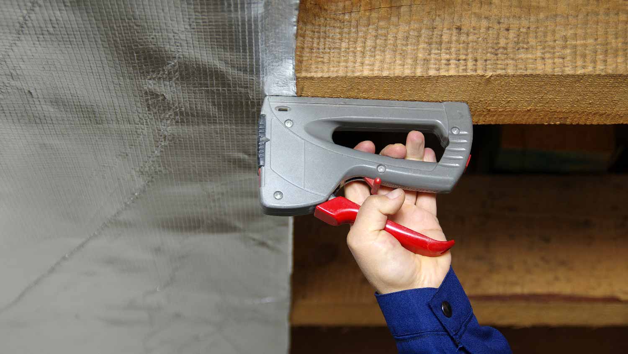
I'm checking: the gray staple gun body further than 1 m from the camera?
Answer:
nope
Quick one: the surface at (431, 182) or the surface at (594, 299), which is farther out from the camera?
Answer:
Probably the surface at (594, 299).
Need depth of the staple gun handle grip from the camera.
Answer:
It's about 0.495 m away.
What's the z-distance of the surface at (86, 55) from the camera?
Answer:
I'd estimate 0.440 m.
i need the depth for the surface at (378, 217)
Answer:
Roughly 0.486 m.
